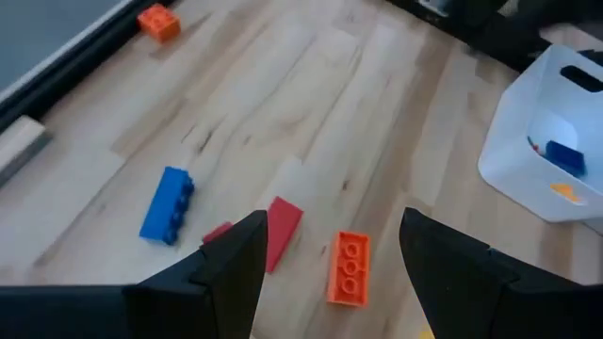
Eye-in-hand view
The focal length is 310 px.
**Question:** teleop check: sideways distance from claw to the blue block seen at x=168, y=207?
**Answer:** Should be 12.7 centimeters to the left.

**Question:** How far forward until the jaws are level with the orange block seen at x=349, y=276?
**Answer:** Still 13.7 centimeters.

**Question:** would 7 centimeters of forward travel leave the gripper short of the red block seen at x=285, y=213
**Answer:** yes

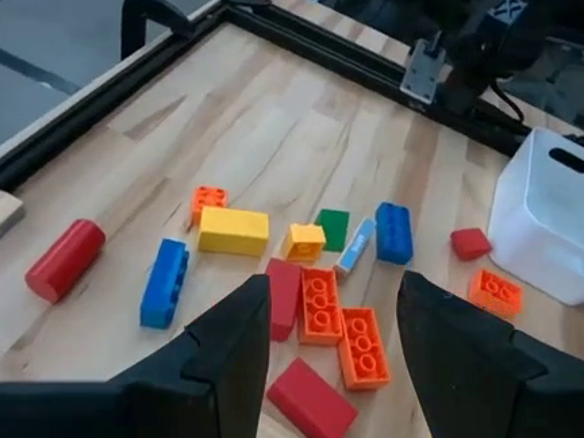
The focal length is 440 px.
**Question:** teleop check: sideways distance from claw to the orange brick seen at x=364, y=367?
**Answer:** Should be 4.7 centimeters to the right.

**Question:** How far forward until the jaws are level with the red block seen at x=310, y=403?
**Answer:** Still 15.3 centimeters.

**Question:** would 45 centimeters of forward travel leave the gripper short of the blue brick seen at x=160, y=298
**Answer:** no

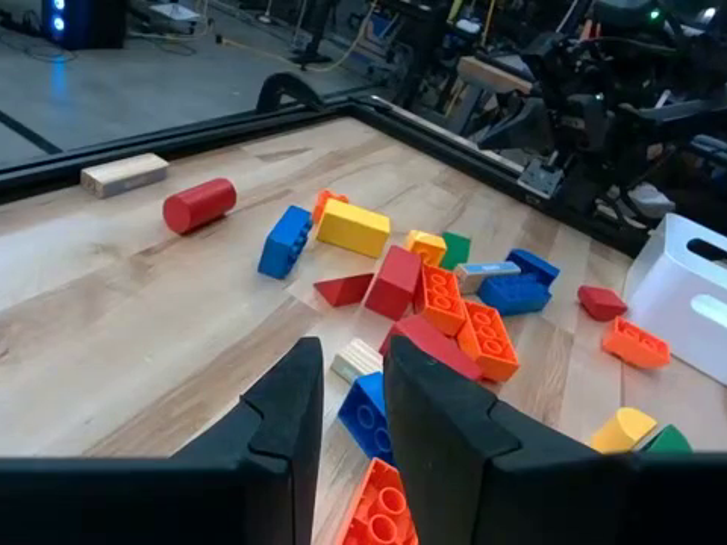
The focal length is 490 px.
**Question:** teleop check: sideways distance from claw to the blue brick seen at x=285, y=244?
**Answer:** Should be 2.5 centimeters to the left.

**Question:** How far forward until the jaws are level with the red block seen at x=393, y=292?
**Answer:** Still 24.9 centimeters.

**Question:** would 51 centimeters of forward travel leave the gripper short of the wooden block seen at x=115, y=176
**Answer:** no

